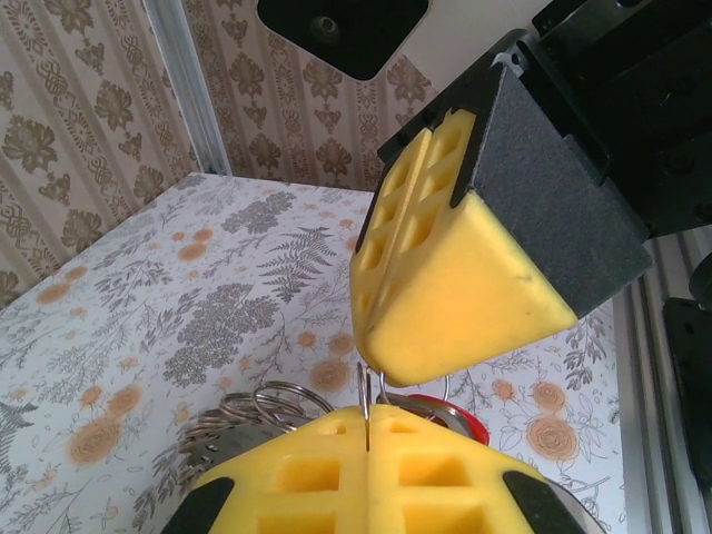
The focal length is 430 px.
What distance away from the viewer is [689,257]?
0.508 metres

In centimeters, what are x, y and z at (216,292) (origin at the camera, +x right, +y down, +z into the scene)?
(-17.8, 3.0, 53.8)

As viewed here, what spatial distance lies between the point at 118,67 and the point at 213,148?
213 mm

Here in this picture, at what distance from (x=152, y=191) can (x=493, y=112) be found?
2.529ft

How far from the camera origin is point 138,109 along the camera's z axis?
0.693 m

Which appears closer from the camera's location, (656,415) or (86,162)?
(656,415)

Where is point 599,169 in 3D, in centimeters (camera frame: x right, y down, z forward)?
(6.1, -2.5, 10.9)

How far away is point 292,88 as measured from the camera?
0.706 meters

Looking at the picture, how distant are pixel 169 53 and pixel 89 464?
638 mm

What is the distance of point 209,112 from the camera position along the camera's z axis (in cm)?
79.0

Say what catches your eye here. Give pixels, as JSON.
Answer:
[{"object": "keyring", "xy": [364, 389]}, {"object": "key", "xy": [458, 422]}]

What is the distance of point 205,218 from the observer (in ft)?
2.223

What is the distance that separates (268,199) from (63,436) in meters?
0.429

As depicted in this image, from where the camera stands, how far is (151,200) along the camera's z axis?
745 millimetres

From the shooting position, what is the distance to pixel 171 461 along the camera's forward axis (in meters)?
0.368

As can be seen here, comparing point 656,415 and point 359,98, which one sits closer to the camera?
point 656,415

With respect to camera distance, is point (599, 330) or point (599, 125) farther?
point (599, 330)

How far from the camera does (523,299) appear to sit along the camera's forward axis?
8.4 cm
